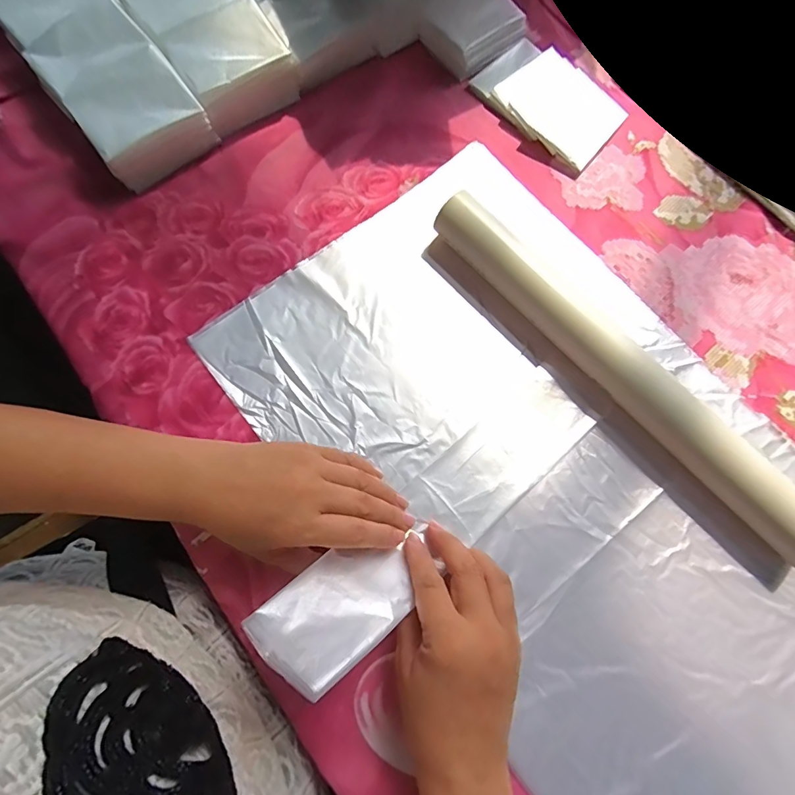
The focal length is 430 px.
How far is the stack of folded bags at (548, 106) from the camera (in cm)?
39.9
